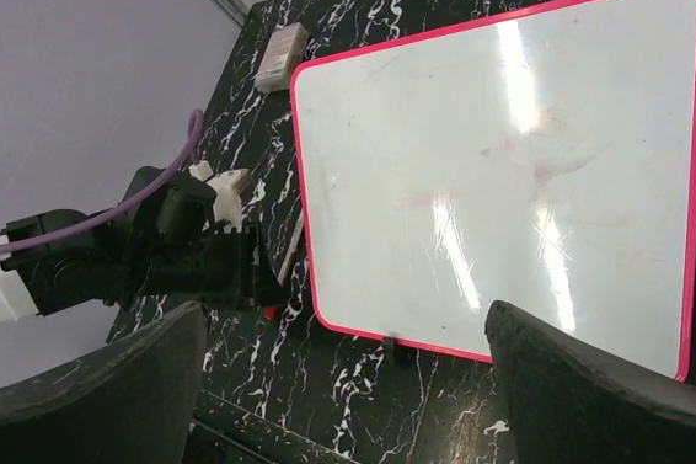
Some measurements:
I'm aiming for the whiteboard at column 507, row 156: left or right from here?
Right, that's it.
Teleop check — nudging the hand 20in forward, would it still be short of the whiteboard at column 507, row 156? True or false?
false
